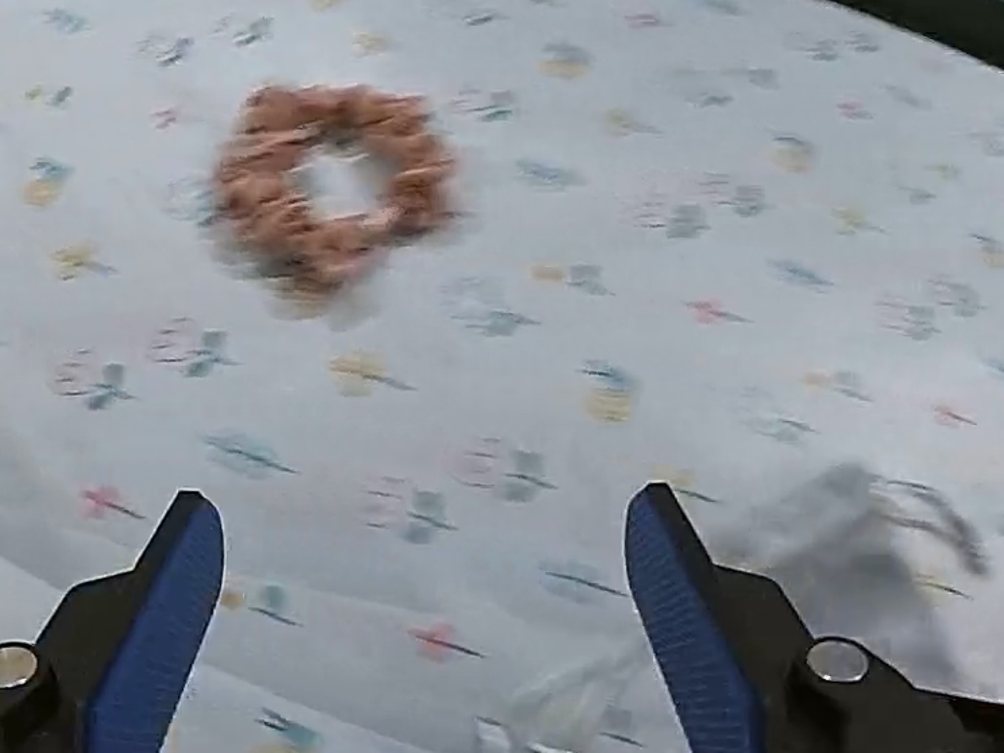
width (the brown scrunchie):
2.9 in
